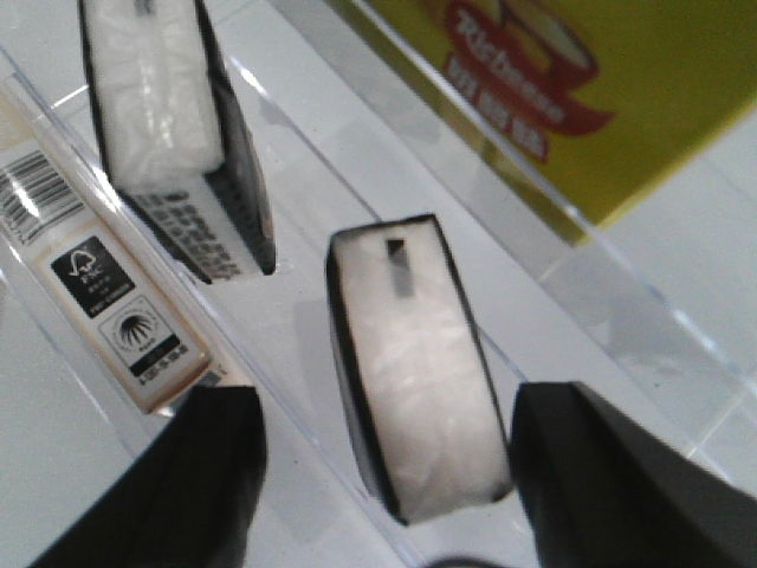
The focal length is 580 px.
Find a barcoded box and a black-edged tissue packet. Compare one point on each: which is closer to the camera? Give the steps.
Barcoded box: at (108, 285), depth ≈ 16.9 cm
Black-edged tissue packet: at (414, 356), depth ≈ 10.6 cm
Compare the depths: 10.6 < 16.9
Closer to the camera: black-edged tissue packet
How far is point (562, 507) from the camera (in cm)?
8.6
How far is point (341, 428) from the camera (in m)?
0.25
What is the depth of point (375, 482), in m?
0.10
